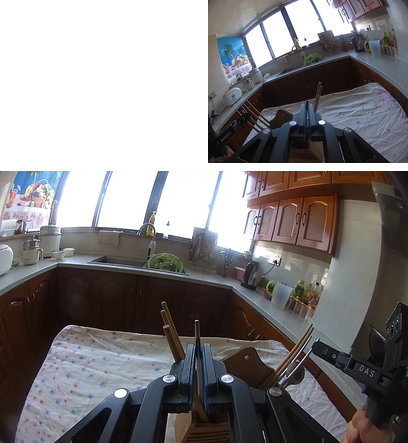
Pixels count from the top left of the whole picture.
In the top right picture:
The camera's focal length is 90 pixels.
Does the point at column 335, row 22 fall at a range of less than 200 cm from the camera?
yes
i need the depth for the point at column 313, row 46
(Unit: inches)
roughly 60 in
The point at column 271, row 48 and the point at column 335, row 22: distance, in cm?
roughly 158 cm
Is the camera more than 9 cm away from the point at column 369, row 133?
yes
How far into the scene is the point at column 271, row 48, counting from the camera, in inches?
roughly 71 in
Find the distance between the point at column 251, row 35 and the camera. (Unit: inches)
roughly 66 in
